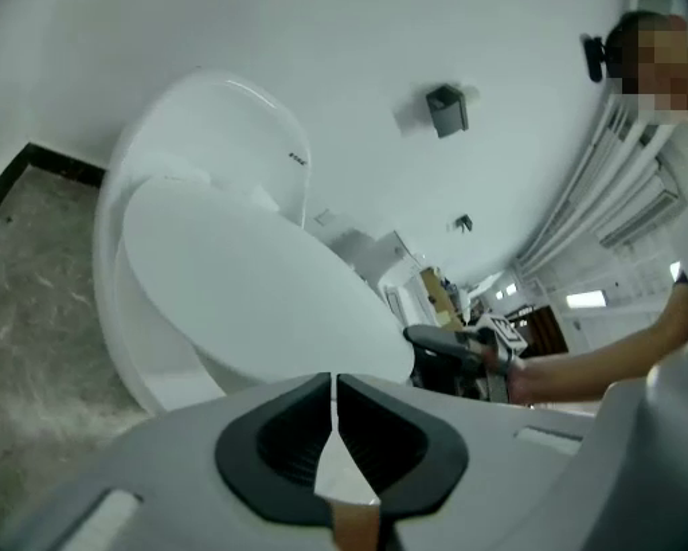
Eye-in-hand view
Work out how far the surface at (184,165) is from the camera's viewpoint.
266 mm
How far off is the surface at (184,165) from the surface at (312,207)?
700 mm
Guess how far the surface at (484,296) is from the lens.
5128 mm
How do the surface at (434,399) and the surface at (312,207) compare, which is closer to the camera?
the surface at (434,399)
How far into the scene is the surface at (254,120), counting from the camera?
299 mm
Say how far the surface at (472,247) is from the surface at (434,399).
2735 mm
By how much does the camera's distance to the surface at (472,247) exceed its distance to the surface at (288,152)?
1893 mm
